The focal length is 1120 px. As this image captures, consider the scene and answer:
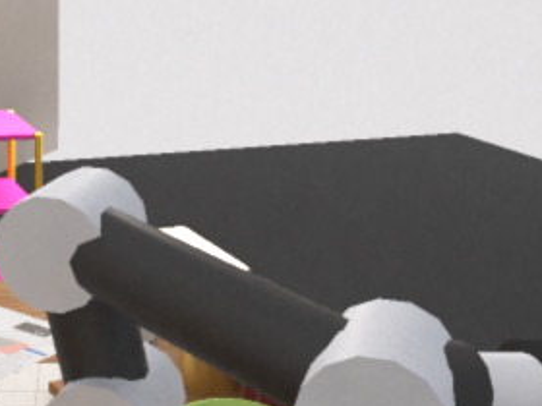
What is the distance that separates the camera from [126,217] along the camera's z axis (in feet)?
3.235

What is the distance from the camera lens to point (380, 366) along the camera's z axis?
0.756 metres

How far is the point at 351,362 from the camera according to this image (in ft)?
2.491

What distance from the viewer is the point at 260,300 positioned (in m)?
0.864

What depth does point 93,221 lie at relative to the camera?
96.7 centimetres

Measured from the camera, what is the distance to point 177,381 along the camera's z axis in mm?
1097

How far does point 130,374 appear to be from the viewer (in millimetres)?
1032

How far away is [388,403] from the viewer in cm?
76.1
